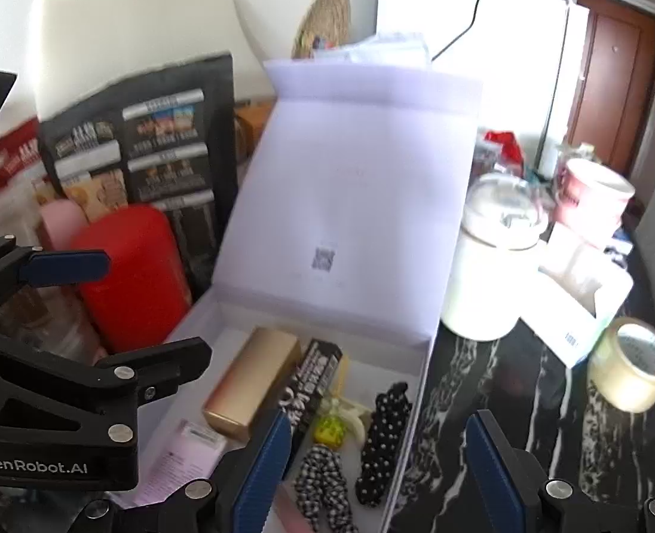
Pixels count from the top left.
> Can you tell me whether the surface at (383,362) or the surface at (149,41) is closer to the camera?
The surface at (383,362)
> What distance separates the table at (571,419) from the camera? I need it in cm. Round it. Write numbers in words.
Twenty-seven centimetres
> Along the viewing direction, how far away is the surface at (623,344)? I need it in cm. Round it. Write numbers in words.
Thirty centimetres
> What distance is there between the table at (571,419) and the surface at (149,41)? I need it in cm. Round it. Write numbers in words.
Sixty-eight centimetres
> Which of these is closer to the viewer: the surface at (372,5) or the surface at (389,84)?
The surface at (389,84)
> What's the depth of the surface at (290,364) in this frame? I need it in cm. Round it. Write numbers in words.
Thirty centimetres
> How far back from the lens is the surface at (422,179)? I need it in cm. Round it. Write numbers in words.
Thirty-three centimetres
